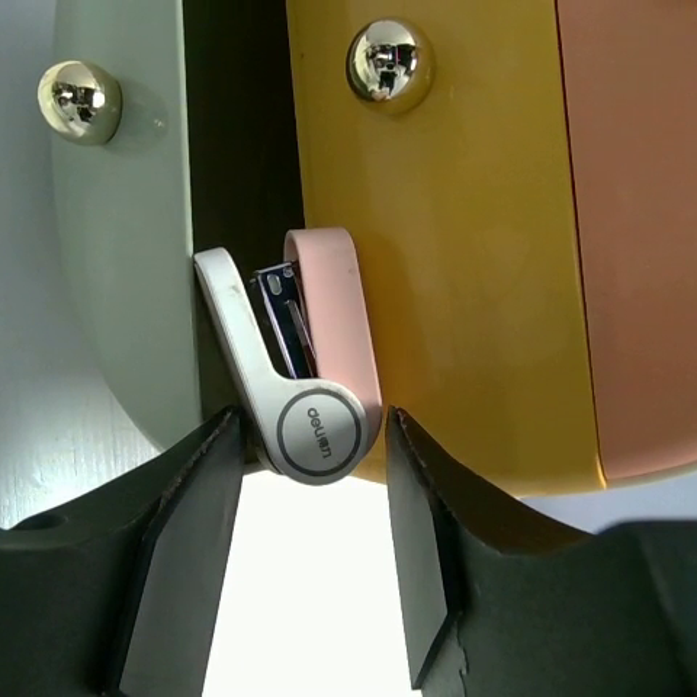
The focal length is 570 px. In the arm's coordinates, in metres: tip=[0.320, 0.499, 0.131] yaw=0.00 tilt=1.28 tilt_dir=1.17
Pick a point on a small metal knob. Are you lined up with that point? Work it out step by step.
Small metal knob: pixel (77, 95)
Going straight down, the gripper lands at: (313, 420)
Error right in the image ≈ -0.049 m
Error up in the image ≈ 0.088 m
Image right, in the arm's axes = (cos(yaw), sin(yaw)) = (cos(0.00), sin(0.00)) = (1.000, 0.000)
Image up, in the arm's axes = (-sin(yaw), cos(yaw)) = (0.000, 1.000)
Move = error right * image right + error up * image up = -0.049 * (1.000, 0.000) + 0.088 * (0.000, 1.000) = (-0.049, 0.088) m
New position = tip + move = (0.320, 0.499) + (-0.049, 0.088) = (0.271, 0.587) m
Distance to move = sqrt((-0.049)^2 + 0.088^2) = 0.101 m
Lined up (within 0.02 m)? 0.101 >= 0.02, so no
